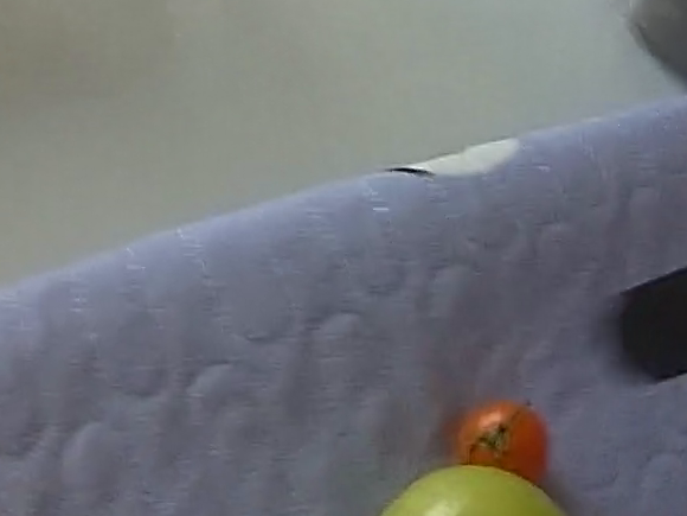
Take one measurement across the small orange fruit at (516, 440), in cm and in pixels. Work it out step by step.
Actual size ~ 2.1 cm
Edges: (459, 424), (548, 450)
Size in pixels = sqrt((548 - 459)**2 + (450 - 424)**2) = 93 px
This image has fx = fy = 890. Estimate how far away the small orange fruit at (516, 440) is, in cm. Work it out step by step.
Distance = focal length * actual size / size in pixels = 890 * 2.1 / 93 = 20.1 cm
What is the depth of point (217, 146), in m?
0.260
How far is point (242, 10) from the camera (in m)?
0.287
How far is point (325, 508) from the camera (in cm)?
19.1
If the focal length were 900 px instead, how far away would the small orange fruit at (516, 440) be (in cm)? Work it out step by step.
Distance = focal length * actual size / size in pixels = 900 * 2.1 / 93 = 20.3 cm
